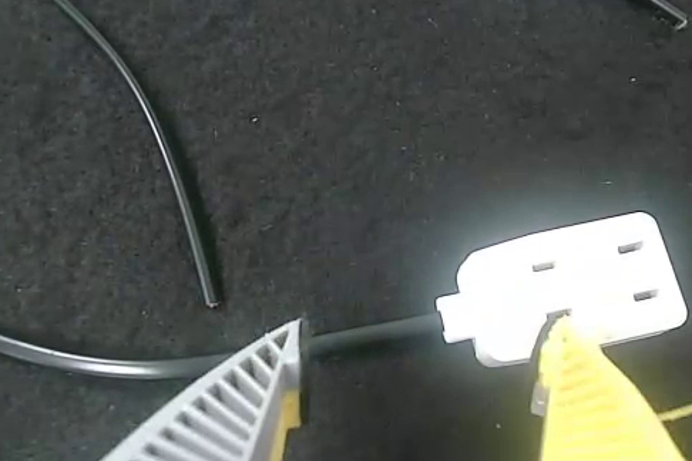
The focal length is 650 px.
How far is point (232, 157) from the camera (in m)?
0.176
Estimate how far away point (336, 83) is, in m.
0.185
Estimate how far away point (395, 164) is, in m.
0.179
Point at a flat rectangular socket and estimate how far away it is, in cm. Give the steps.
Position in the image: (567, 288)
Endpoints: (440, 315), (672, 268)
Apparent span = sqrt((672 - 440)**2 + (315 - 268)**2) = 237 px
True span ~ 5.6 cm
Distance = focal length * true span / apparent span = 650 * 5.6 / 237 = 15.4 cm
